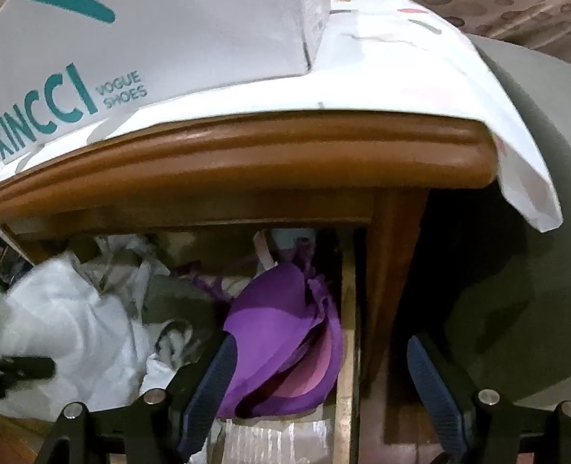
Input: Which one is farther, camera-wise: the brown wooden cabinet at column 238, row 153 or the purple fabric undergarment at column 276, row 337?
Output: The purple fabric undergarment
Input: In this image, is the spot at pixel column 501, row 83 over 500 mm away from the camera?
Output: No
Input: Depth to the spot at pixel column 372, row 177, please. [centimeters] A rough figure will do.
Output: 10 cm
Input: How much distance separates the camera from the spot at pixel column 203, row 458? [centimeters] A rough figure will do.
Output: 21 cm
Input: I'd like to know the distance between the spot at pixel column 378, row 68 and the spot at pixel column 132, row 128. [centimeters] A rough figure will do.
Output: 11 cm
